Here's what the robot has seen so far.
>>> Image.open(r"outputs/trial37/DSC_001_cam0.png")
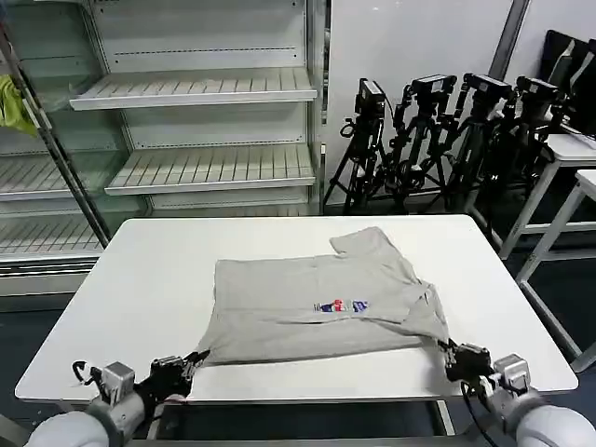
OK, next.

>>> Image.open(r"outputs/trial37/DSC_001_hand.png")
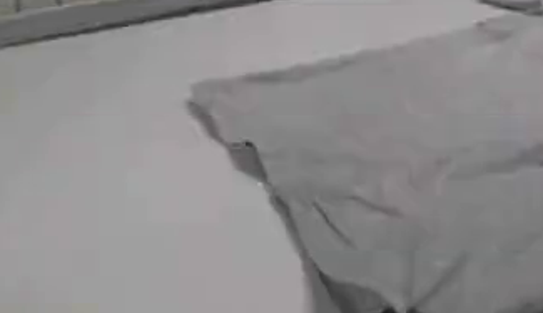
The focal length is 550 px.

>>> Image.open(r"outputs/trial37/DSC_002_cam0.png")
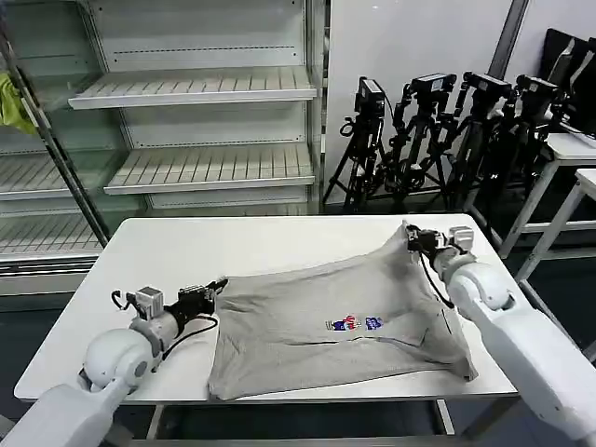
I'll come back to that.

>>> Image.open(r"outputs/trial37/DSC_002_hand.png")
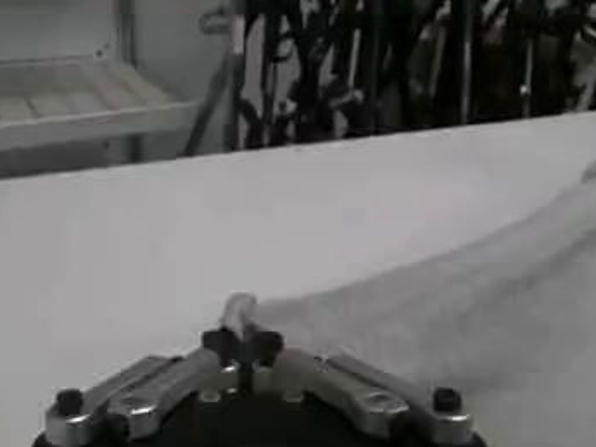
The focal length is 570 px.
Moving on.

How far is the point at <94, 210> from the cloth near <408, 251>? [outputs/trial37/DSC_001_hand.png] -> Roughly 19.8 cm.
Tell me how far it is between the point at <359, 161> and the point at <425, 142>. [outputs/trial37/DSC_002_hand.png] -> Roughly 11.4 cm.
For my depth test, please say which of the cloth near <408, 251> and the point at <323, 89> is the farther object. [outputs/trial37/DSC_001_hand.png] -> The point at <323, 89>.
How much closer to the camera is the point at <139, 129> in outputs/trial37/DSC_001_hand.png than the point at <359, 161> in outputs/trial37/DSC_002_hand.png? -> 15.8 cm.
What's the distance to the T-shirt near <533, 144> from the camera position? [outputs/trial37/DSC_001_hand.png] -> Roughly 33.8 cm.
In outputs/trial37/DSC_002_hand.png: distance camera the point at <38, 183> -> Roughly 47.8 cm.
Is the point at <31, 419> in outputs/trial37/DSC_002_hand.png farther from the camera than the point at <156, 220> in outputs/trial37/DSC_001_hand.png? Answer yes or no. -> No.
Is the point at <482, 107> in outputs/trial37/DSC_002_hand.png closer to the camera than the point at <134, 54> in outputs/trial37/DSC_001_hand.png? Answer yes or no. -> No.
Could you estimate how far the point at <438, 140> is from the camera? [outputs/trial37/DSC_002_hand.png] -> Roughly 68.5 cm.
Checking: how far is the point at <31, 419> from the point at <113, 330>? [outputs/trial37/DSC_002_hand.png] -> Roughly 7.2 cm.
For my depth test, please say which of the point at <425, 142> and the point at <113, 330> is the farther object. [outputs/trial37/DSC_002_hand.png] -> The point at <425, 142>.
